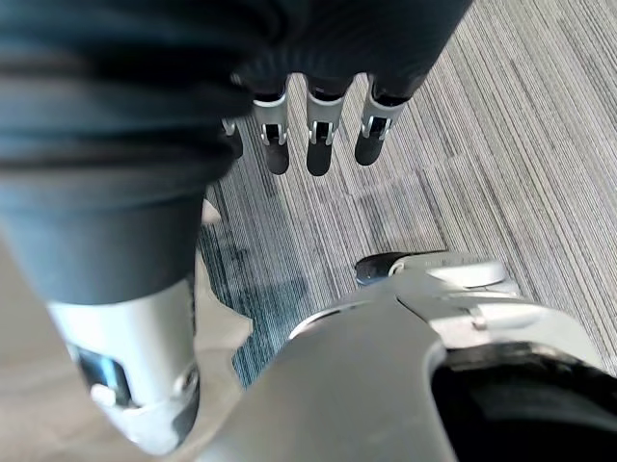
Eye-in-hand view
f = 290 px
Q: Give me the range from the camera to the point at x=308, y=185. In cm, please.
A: 58.9 cm
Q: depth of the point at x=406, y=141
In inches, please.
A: 22.5 in
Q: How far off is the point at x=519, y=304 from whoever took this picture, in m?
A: 0.113 m
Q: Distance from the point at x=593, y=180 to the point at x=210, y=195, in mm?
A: 717 mm
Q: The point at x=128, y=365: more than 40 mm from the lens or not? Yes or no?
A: Yes
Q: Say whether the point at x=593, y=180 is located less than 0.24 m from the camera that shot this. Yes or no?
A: No
